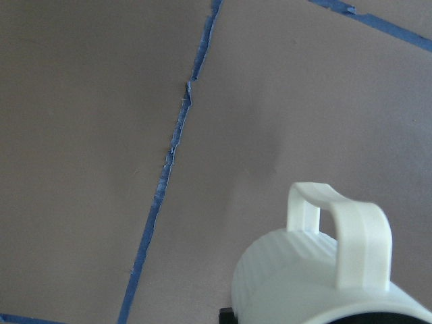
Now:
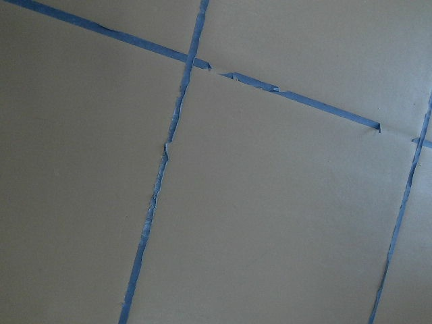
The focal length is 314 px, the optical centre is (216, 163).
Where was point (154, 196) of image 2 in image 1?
[171, 150]
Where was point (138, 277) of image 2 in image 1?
[150, 244]
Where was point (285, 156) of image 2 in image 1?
[352, 109]
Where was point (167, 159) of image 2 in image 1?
[189, 103]
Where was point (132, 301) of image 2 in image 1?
[142, 269]
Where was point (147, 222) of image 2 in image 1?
[162, 181]
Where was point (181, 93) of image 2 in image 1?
[213, 11]
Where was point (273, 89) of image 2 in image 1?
[346, 10]
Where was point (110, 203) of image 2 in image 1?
[116, 154]
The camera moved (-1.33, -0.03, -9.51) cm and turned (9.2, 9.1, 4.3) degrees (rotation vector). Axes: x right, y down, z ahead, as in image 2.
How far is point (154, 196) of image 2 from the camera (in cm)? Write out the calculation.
Same point in image 1: (171, 150)
Lens distortion: small
With the camera's turn undone = (171, 150) rotated by (-9.2, -9.1, -4.3) degrees = (119, 207)
Disparity in x = 119 - 154 = -35 px
Pixels from centre = 119 - 216 = -97 px
Depth = (focal length · move right - pixels from centre · move ahead) / disparity = (314 · (-1.33) - (-97) · (-9.51)) / (-35) = (-417.62 - 922.47) / (-35) = -1340.09 / (-35) = 38.3 cm
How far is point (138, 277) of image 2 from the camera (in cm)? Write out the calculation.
Same point in image 1: (150, 244)
Lens distortion: small
With the camera's turn undone = (150, 244) rotated by (-9.2, -9.1, -4.3) degrees = (99, 314)
Disparity in x = 99 - 138 = -39 px
Pixels from centre = 99 - 216 = -117 px
Depth = (focal length · move right - pixels from centre · move ahead) / disparity = (314 · (-1.33) - (-117) · (-9.51)) / (-39) = (-417.62 - 1112.67) / (-39) = -1530.29 / (-39) = 39.2 cm
